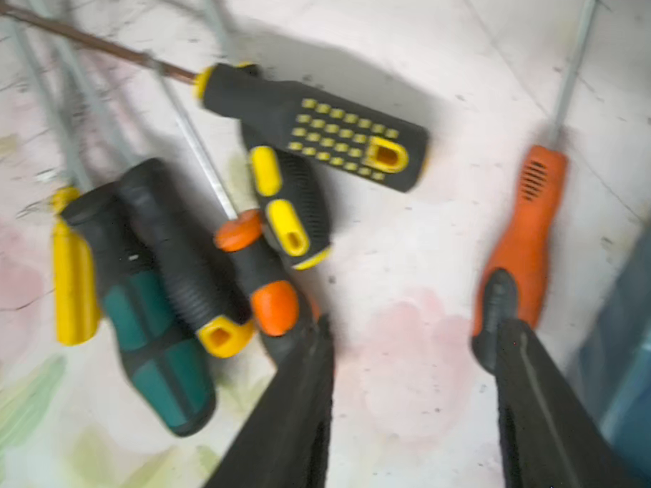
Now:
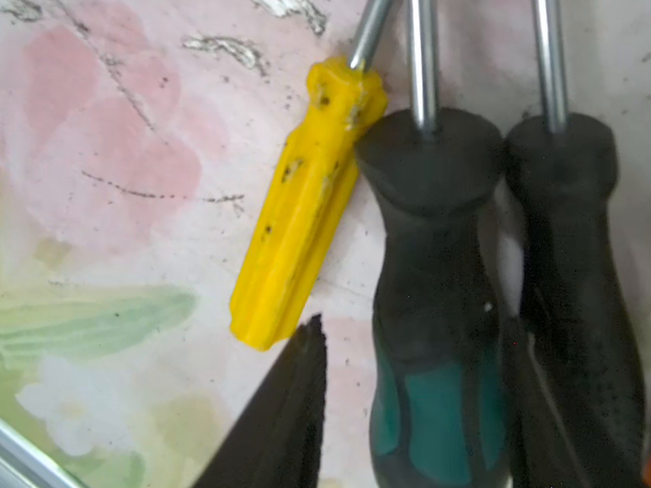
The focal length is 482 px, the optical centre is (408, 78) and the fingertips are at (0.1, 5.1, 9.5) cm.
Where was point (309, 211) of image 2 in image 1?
[66, 255]
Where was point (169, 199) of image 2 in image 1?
[34, 302]
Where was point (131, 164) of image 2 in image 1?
[13, 291]
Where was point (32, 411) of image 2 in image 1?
out of view
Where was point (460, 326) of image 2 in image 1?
[117, 268]
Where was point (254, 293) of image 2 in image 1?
[60, 312]
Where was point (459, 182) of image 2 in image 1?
[100, 199]
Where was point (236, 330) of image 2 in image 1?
[61, 339]
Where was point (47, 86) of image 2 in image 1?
out of view
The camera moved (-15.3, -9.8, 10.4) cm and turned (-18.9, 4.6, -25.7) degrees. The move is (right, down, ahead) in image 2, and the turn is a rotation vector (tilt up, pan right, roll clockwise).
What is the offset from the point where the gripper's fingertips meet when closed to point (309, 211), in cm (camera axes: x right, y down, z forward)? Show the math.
In image 1: (66, 255)
Lens distortion: small
Corrected for the turn = (66, 255) rotated by (18.9, -4.6, 25.7) degrees = (-1, -80)
Shift in x = -1 − 309 = -310 px
Pixels from centre = -1 − 408 = -409 px
Depth = (focal length × move right − pixels from centre × move ahead) / shift = (482 × (-15.3) − (-409) × 10.4) / (-310) = (-7374.6 − (-4253.6)) / (-310) = -3121 / (-310) = 10.1 cm
Right of the camera ≈ -2.1 cm
Down from the camera ≈ 2.6 cm
From the fingertips = (right, down, depth) − fingertips = (-2.1, 2.6, 10.1) − (0.1, 5.1, 9.5) = (-2.2, -2.5, 0.6) cm
Between the fingers? no
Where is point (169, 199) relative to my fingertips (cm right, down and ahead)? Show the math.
In image 1: (34, 302)
Lens distortion: small
Corrected for the turn = (34, 302) rotated by (18.9, -4.6, 25.7) degrees = (-44, -50)
Shift in y = -50 − 199 = -249 px
Pixels from centre = -50 − 78 = -128 px
Depth = (focal length × move down − pixels from centre × move ahead) / shift = (482 × (-9.8) − (-128) × 10.4) / (-249) = (-4723.6 − (-1331.2)) / (-249) = -3392.4 / (-249) = 13.6 cm
Right of the camera ≈ -6.8 cm
Down from the camera ≈ 3.2 cm
From the fingertips = (right, down, depth) − fingertips = (-6.8, 3.2, 13.6) − (0.1, 5.1, 9.5) = (-6.9, -1.9, 4.1) cm
Between the fingers? no
